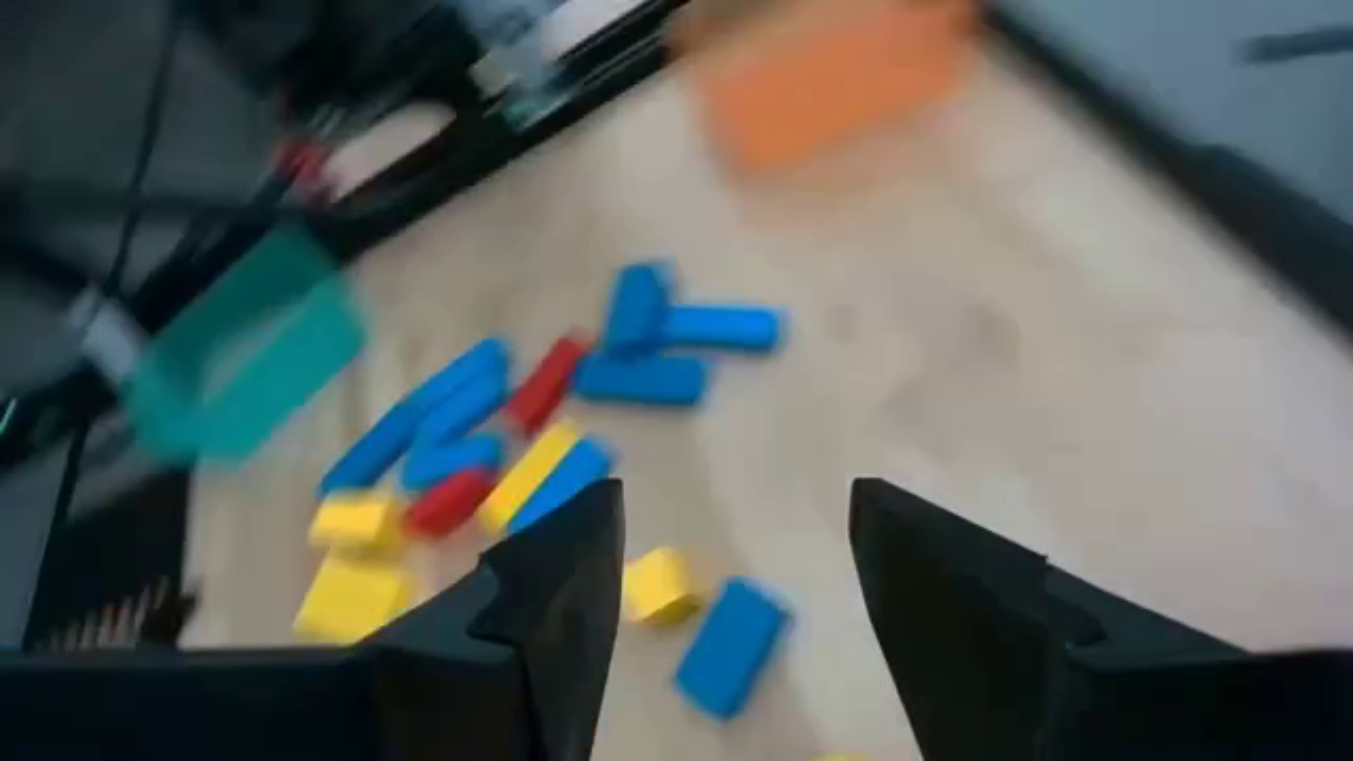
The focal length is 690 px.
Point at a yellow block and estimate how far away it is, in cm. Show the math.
Pixel: (523, 478)
Opposite edges: (485, 523), (570, 424)
Span in the image = sqrt((570 - 485)^2 + (523 - 424)^2) = 130 px
Real span ≈ 8.2 cm
Distance from the camera = focal length * real span / span in the image = 690 * 8.2 / 130 = 43.5 cm
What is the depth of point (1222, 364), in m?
0.326
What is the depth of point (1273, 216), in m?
0.334
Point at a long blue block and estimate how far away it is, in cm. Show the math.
Pixel: (740, 328)
Opposite edges: (661, 323), (782, 331)
Span in the image = sqrt((782 - 661)^2 + (331 - 323)^2) = 121 px
Real span ≈ 8.0 cm
Distance from the camera = focal length * real span / span in the image = 690 * 8.0 / 121 = 45.6 cm
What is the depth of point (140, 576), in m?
0.552
